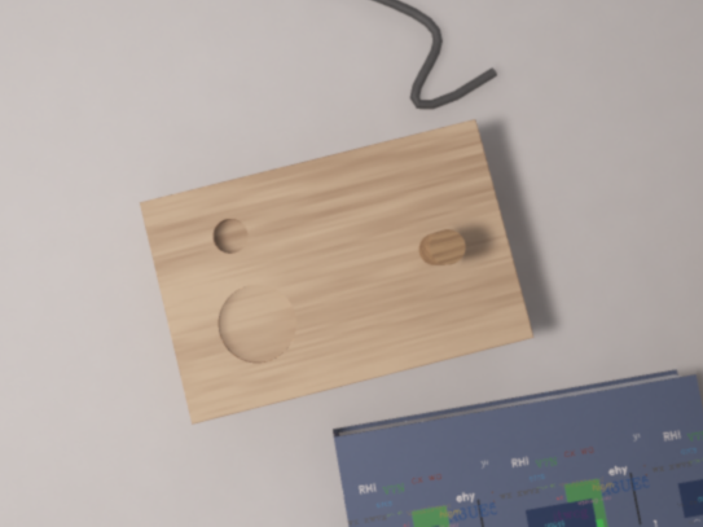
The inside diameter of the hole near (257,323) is 1.3 inches.
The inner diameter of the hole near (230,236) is 0.6 inches.
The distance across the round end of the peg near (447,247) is 0.5 inches.
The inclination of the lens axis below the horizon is 87 degrees.
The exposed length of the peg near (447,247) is 1.2 inches.
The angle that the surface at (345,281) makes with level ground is 0 degrees.
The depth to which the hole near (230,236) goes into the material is 0.3 inches.
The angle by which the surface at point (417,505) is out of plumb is 90 degrees.
